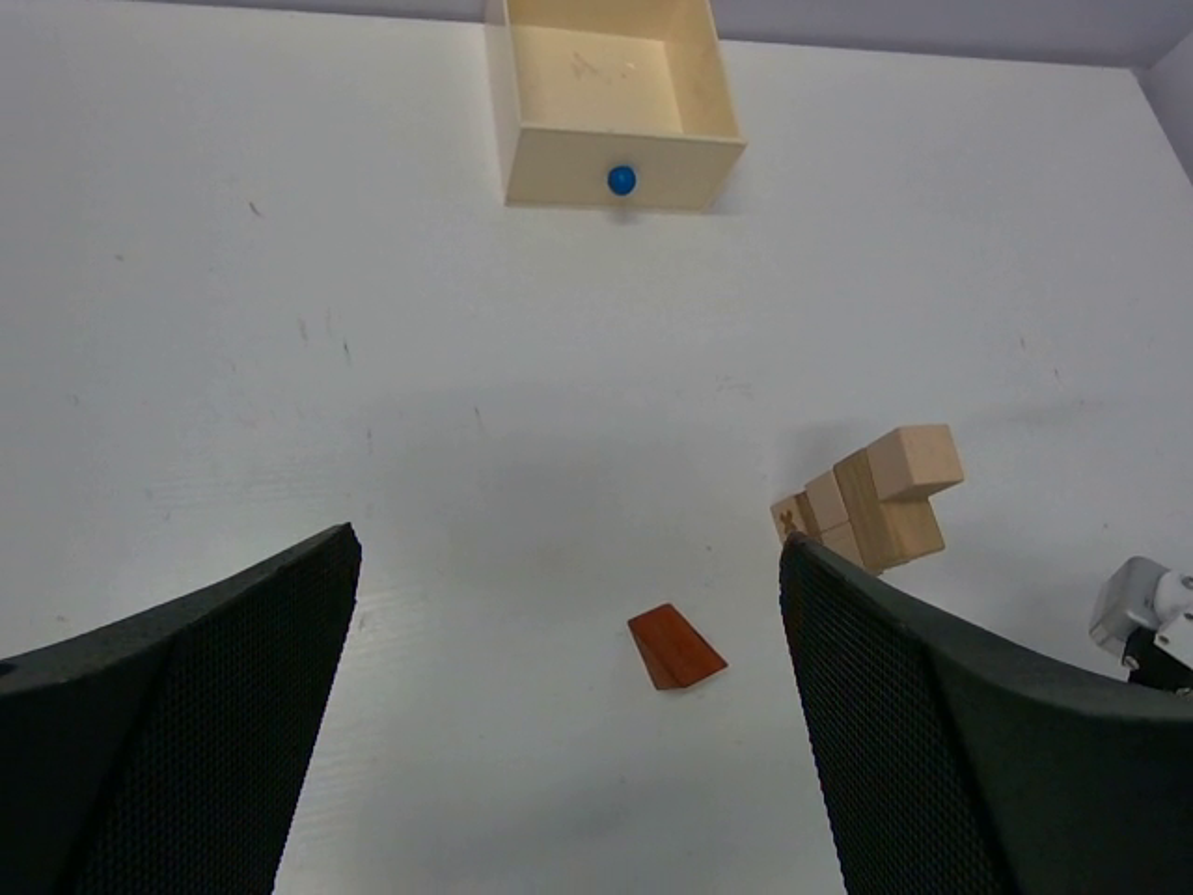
[request] Sweeping upward from the bottom border of the picture, would the tower be reached after the reddish-brown block near column 675, row 647?
[reply] Yes
[request] If some code reports x(the reddish-brown block near column 675, row 647) > x(the tower) for this photo, which way across the image, left or right, does its x-axis run?
[reply] Left
[request] If you stuck a marker halfway between the tower and the reddish-brown block near column 675, row 647, which side of the marker would the tower be on, left or right?
[reply] Right
